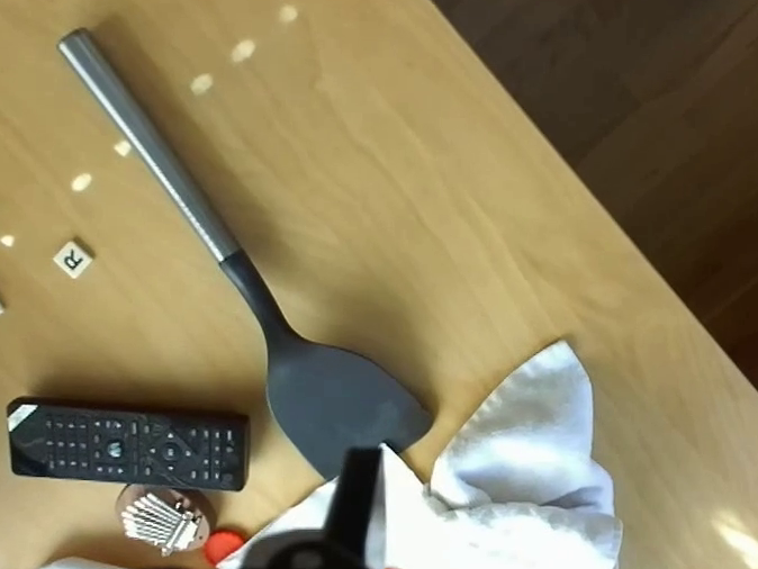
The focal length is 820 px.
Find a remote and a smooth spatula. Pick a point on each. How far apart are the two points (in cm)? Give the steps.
Remote: pixel (77, 441), depth ≈ 56.3 cm
Smooth spatula: pixel (342, 407), depth ≈ 56.7 cm
Offset across the image ≈ 18.2 cm
Depth offset = 56.7 − 56.3 = 0.4 cm
Distance = √(offset across the image² + depth offset²) = √(18.2² + 0.4²) = 18.2 cm
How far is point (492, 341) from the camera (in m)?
0.579
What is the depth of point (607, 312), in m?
0.575
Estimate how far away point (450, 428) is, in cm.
59.9
